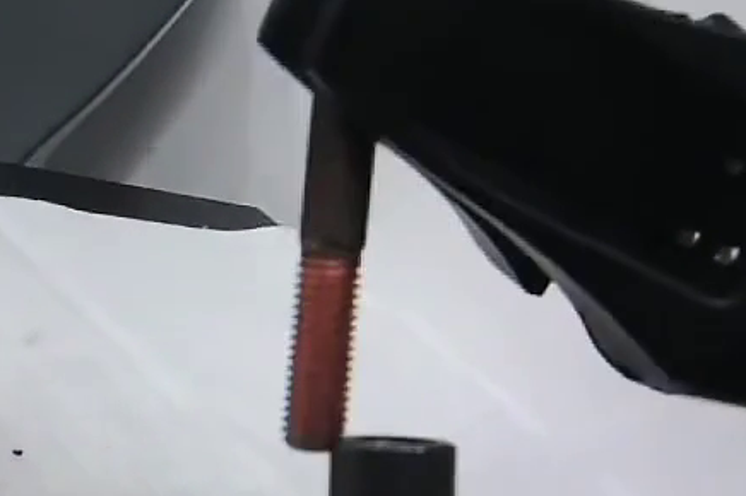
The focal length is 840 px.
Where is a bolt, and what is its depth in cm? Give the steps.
Location: (324, 351)
Endpoints: (313, 450), (342, 123)
Size in pixels = √((342 − 313)² + (450 − 123)²) = 328 px
Actual size ≈ 4.2 cm
Distance from the camera = focal length × actual size ÷ size in pixels = 840 × 4.2 ÷ 328 = 10.8 cm
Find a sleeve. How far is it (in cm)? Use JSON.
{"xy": [394, 479], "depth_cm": 10.8}
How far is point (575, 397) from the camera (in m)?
0.738
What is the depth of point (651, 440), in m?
0.711
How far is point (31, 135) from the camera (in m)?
0.861
